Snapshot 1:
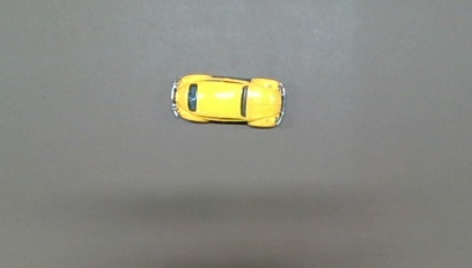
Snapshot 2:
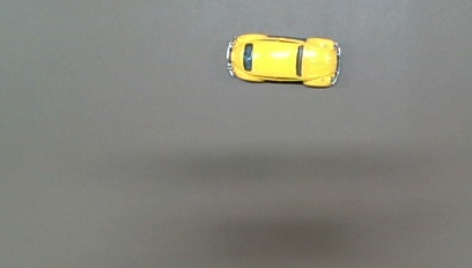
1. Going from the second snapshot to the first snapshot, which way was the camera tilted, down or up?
up
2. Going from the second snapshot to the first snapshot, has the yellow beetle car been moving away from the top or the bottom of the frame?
the top
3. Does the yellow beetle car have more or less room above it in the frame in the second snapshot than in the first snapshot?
less
